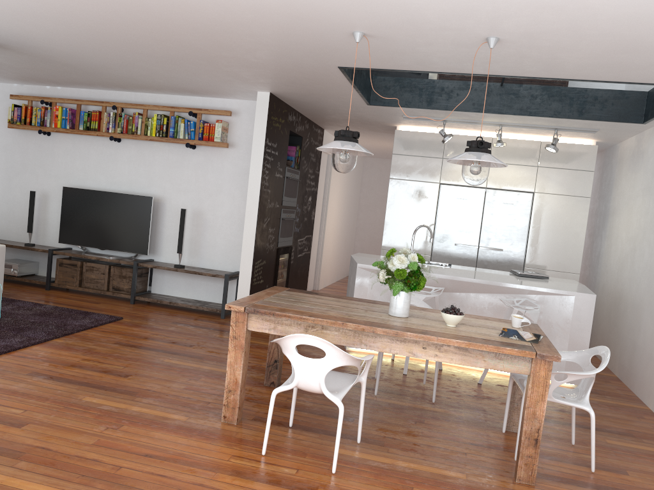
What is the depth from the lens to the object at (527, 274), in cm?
571.0
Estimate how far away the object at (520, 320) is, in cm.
367.2
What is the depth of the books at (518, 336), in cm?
339.0
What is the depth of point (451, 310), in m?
3.433
